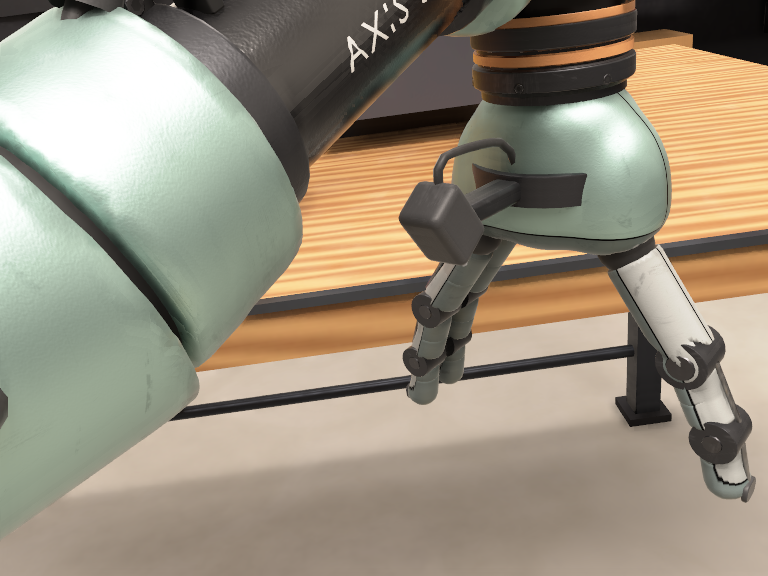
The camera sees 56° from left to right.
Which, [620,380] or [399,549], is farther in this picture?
[620,380]

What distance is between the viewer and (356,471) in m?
1.693

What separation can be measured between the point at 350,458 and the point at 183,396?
1653 mm

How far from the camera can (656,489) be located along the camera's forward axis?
4.990 feet

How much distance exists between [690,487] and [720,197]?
1.052 m

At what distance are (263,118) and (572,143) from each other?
0.146 metres

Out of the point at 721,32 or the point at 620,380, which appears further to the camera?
the point at 721,32

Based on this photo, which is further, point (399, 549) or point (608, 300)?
point (399, 549)

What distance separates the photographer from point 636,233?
0.857 feet

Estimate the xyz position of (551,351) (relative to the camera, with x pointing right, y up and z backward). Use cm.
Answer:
(48.2, -18.3, -207.5)

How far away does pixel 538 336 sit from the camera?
7.092 ft

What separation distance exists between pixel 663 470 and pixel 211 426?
113.4cm

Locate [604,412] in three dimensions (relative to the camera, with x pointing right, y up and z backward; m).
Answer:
(0.546, -0.308, -1.784)

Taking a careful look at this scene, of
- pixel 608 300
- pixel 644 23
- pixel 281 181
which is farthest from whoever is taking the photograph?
pixel 644 23

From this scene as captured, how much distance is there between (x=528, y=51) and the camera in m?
0.245

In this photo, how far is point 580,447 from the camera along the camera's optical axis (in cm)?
167.4

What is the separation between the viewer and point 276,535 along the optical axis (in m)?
1.533

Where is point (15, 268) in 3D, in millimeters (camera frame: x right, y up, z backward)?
(-52, 3, -102)

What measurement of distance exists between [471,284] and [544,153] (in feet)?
0.272

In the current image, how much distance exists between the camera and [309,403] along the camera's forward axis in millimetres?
1981

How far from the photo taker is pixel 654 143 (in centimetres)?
25.6

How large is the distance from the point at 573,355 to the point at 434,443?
0.395 meters

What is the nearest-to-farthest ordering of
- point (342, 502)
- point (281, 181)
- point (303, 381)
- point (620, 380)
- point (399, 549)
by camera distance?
point (281, 181)
point (399, 549)
point (342, 502)
point (620, 380)
point (303, 381)
